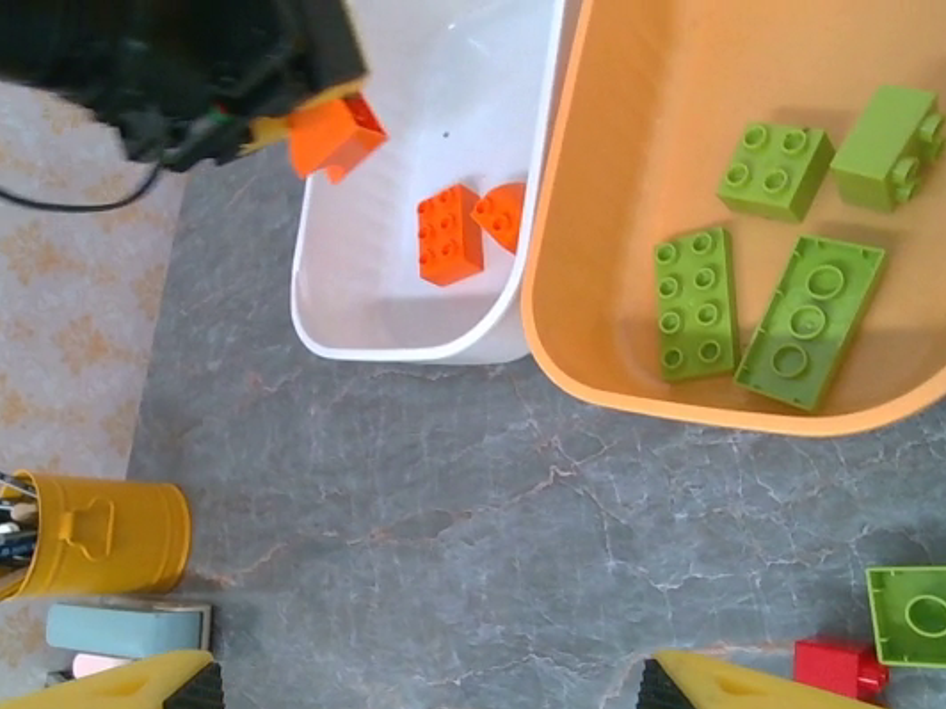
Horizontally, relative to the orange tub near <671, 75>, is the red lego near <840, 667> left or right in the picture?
Right

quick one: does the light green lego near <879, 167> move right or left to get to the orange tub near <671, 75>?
Left

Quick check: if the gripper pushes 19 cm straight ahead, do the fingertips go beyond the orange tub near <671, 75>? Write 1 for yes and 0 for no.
0

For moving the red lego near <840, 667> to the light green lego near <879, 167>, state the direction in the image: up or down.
Up

